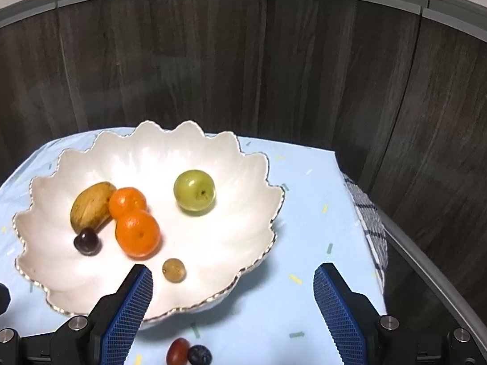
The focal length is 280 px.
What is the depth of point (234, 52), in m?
0.57
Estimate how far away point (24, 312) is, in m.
0.21
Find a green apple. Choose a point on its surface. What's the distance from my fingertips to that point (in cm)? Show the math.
Where the fingertips would meet: at (234, 269), depth ≈ 12.9 cm
Green apple: at (195, 189), depth ≈ 30.0 cm
Ahead = object depth − fingertip depth = 30.0 − 12.9 = 17.1 cm
Right of the fingertips ≈ -4.2 cm
Down from the fingertips ≈ -4.1 cm
Total distance = √(ahead² + right² + down²) = √(17.1² + (-4.2)² + (-4.1)²) = 18.1 cm
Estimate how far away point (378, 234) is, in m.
0.31
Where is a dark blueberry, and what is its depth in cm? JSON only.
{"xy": [200, 356], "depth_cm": 19.3}
